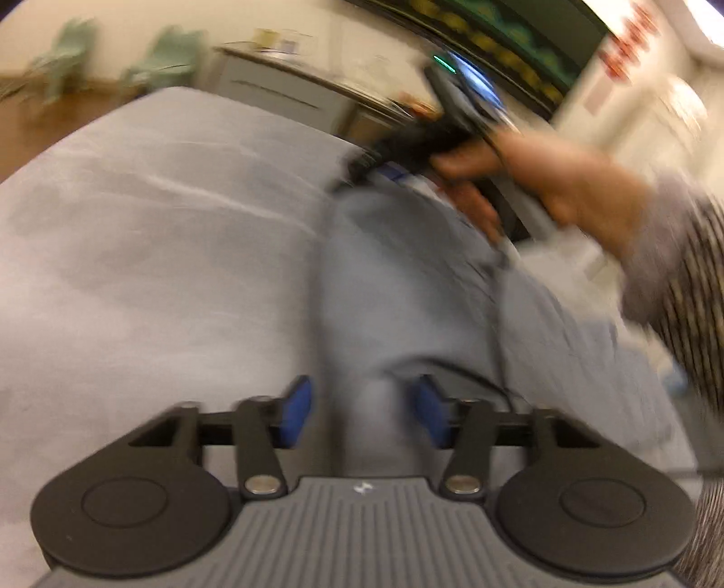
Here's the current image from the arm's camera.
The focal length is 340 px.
- Depth estimate for pixel (468, 40), please. [meters]
= 1.18
- Would you say pixel (308, 28) or pixel (619, 145) is farther from the camera?
= pixel (619, 145)
- closer one? pixel (619, 139) / pixel (503, 35)
= pixel (503, 35)
- Tell me the distance between pixel (619, 139) and pixel (578, 257). [meters]
= 0.87
- Say how far pixel (619, 145) is from pixel (308, 28). [meters]
= 1.82
- what is distance of pixel (629, 163) to the camera
[meters]
= 1.32
- distance from camera to pixel (578, 257), in meters?
= 1.72
